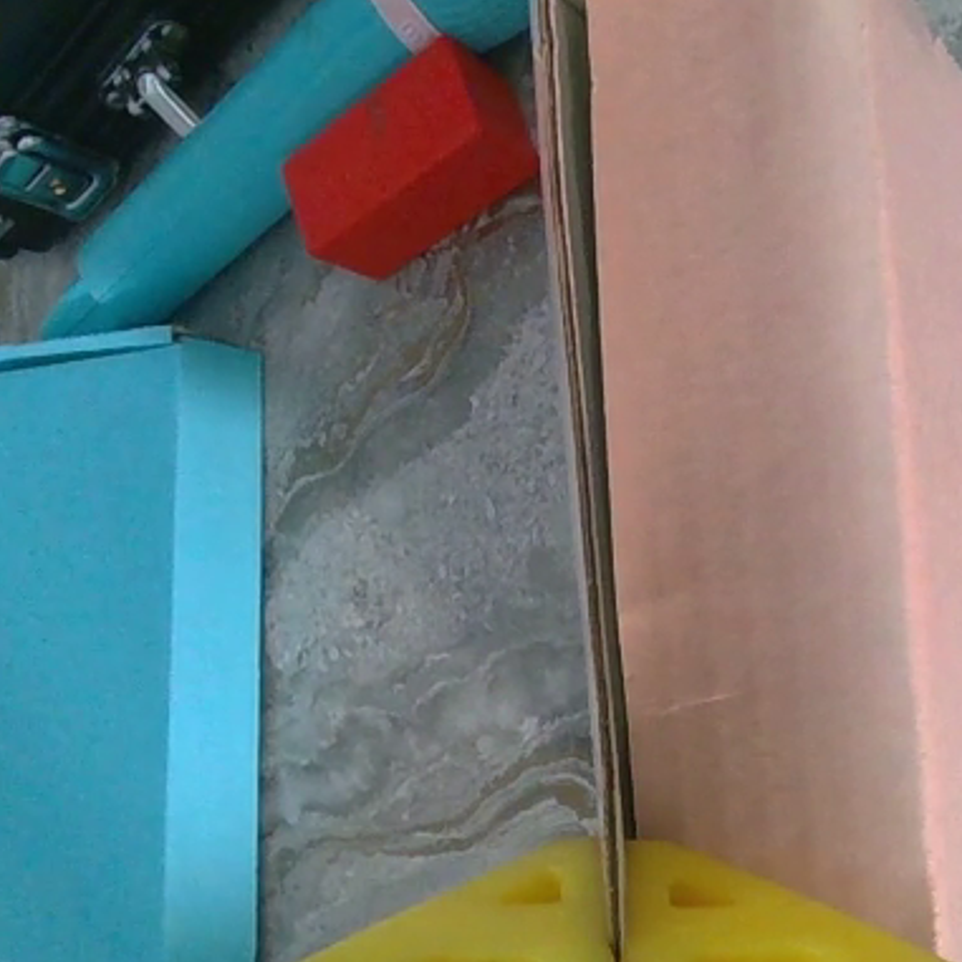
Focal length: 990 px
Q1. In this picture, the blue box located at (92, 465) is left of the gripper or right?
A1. left

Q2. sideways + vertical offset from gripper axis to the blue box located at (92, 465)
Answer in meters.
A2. left: 0.158 meters; down: 0.040 meters

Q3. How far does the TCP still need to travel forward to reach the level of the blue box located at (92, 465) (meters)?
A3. 0.207 meters

